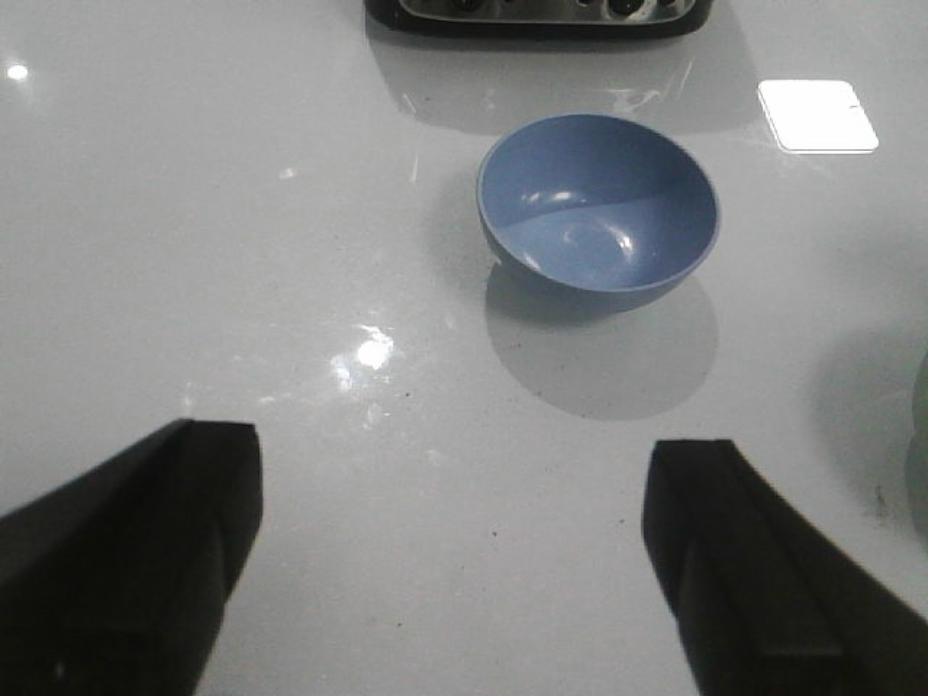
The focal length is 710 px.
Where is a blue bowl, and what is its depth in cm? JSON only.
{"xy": [601, 213], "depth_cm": 45.4}
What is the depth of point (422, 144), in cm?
49.5
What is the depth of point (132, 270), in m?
0.422
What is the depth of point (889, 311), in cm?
43.1
